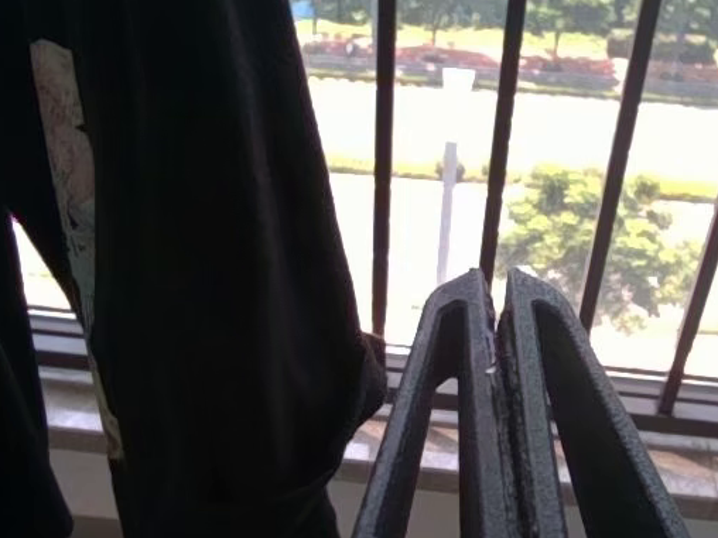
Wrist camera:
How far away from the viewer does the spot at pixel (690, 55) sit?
The spot at pixel (690, 55) sits about 92.4 centimeters away.
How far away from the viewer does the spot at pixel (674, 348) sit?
The spot at pixel (674, 348) sits about 115.9 centimeters away.
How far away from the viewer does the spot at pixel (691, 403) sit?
The spot at pixel (691, 403) sits about 117.0 centimeters away.
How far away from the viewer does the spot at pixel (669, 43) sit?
The spot at pixel (669, 43) sits about 91.9 centimeters away.
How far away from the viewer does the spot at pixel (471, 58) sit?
The spot at pixel (471, 58) sits about 95.8 centimeters away.
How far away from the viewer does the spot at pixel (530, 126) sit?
The spot at pixel (530, 126) sits about 99.7 centimeters away.
